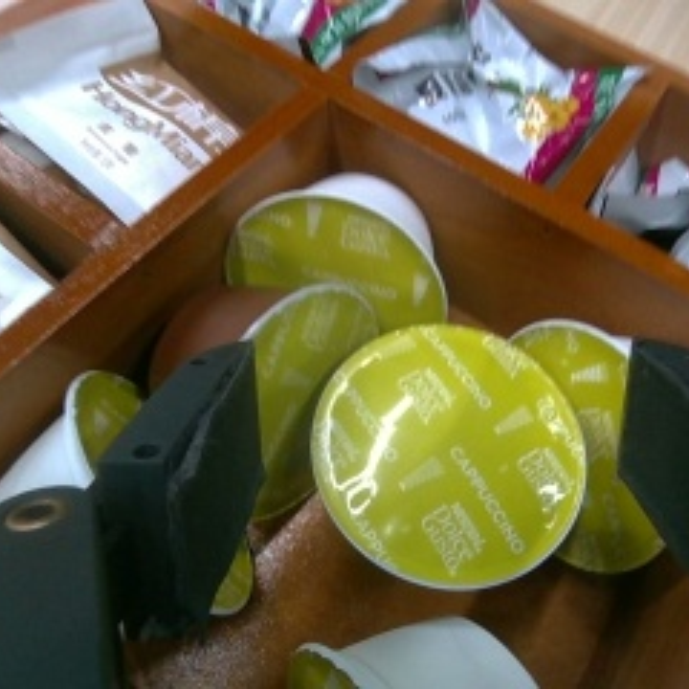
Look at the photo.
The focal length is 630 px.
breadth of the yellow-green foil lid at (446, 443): 5 cm
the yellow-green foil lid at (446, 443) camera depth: 12 cm
